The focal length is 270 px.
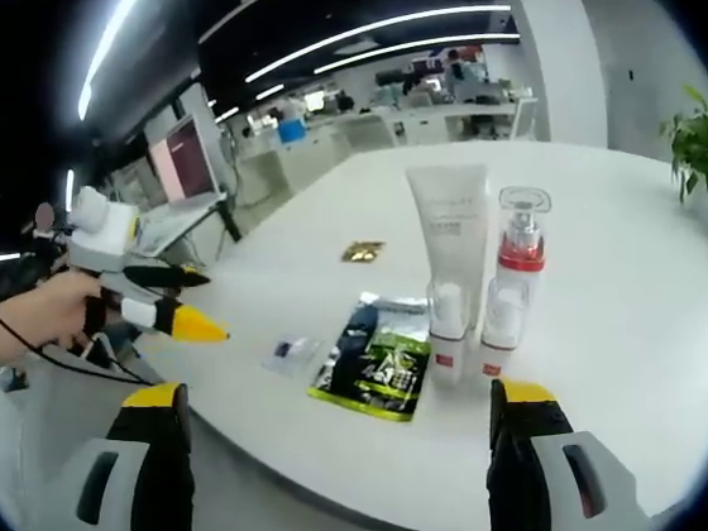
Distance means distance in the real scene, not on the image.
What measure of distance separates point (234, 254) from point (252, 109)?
181.33 inches

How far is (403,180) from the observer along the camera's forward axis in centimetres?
72.9

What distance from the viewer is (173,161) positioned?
62.5cm

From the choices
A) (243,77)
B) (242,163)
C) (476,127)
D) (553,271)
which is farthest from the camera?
(243,77)

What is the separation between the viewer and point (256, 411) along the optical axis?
0.25m

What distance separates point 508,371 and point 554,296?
0.418ft

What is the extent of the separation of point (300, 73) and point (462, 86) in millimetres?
2698

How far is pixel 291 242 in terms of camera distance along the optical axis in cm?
58.6

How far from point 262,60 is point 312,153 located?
8.691 ft

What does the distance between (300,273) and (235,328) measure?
148 mm

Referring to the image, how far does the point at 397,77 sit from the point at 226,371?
15.574ft

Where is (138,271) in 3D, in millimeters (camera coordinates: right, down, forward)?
(-235, 6, 225)

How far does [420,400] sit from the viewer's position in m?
0.23

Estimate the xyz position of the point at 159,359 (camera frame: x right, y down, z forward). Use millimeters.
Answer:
(-341, 167, 363)

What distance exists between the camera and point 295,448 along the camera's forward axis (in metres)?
0.21

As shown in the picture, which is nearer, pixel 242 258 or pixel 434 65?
pixel 242 258

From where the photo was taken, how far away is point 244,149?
125.56 inches

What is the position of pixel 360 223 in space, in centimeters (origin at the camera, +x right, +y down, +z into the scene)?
(1.5, -9.0, 56.7)

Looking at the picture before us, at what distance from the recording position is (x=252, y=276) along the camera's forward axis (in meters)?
0.51

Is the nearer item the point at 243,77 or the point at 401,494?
the point at 401,494

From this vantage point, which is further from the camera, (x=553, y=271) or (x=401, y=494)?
(x=553, y=271)

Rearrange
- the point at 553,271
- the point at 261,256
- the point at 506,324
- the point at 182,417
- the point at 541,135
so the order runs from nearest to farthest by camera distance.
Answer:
the point at 182,417, the point at 506,324, the point at 553,271, the point at 261,256, the point at 541,135

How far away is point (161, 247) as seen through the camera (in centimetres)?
48.9
